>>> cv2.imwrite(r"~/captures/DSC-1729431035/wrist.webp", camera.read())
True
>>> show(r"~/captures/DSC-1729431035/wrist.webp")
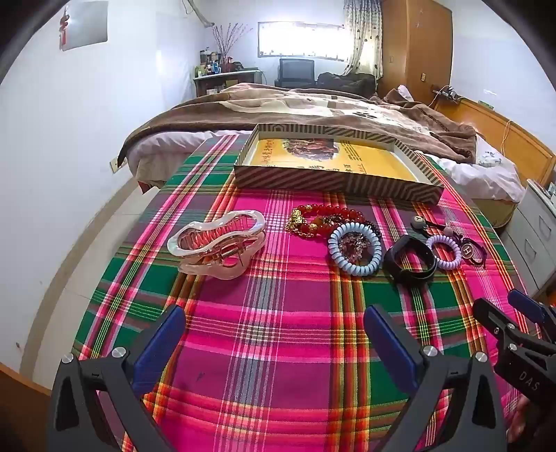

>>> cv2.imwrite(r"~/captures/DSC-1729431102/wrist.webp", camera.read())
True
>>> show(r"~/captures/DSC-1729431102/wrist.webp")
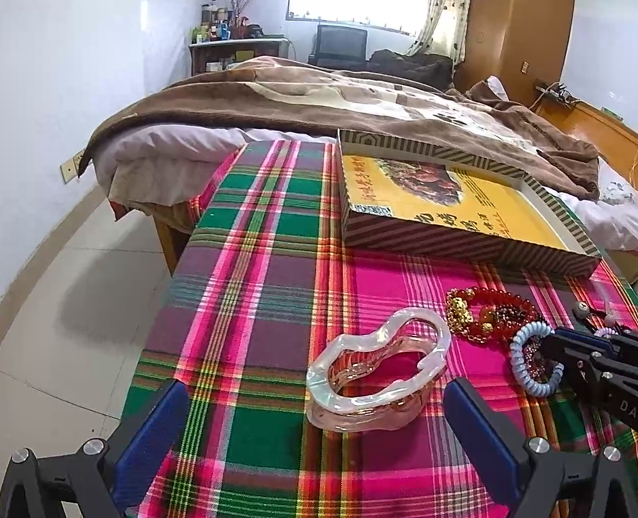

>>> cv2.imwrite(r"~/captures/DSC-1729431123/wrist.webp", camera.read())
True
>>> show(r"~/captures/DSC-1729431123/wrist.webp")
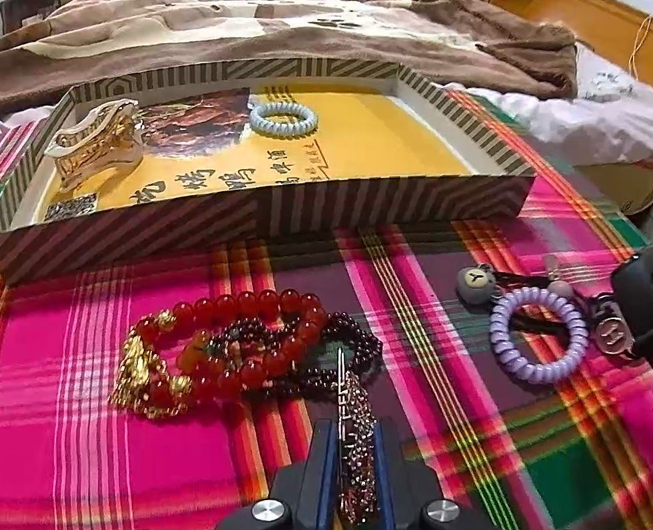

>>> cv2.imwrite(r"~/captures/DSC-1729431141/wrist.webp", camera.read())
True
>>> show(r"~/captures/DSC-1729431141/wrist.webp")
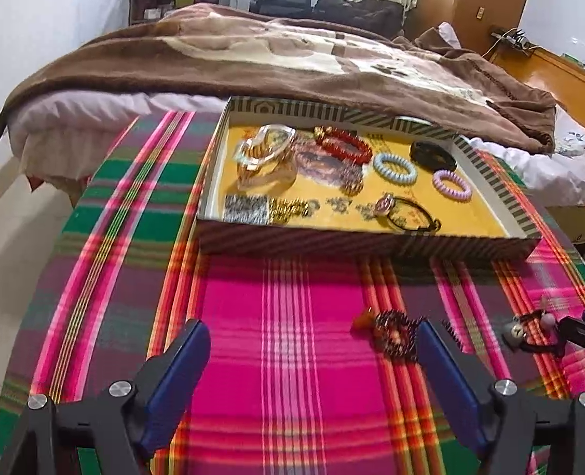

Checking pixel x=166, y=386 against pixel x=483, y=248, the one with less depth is pixel x=166, y=386.
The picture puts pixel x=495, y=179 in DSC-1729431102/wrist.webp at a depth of 43 centimetres.
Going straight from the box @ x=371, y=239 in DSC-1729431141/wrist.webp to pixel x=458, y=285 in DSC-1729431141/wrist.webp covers 9 centimetres.
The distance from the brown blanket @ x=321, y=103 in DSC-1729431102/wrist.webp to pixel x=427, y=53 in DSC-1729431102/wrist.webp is 207 centimetres.
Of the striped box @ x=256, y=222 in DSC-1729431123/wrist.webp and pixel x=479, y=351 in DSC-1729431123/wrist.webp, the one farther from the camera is the striped box @ x=256, y=222 in DSC-1729431123/wrist.webp.
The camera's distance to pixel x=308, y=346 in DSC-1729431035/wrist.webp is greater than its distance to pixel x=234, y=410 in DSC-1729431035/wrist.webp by 3 centimetres.
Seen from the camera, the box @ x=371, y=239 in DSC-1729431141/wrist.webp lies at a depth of 23 centimetres.
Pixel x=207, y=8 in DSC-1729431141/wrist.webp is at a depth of 136 centimetres.
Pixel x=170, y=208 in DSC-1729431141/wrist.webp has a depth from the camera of 26 centimetres.
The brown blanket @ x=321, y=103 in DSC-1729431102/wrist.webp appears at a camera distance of 82 centimetres.
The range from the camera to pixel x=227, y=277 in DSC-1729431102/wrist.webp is 22 centimetres.
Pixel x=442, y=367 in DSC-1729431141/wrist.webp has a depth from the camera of 9 centimetres.
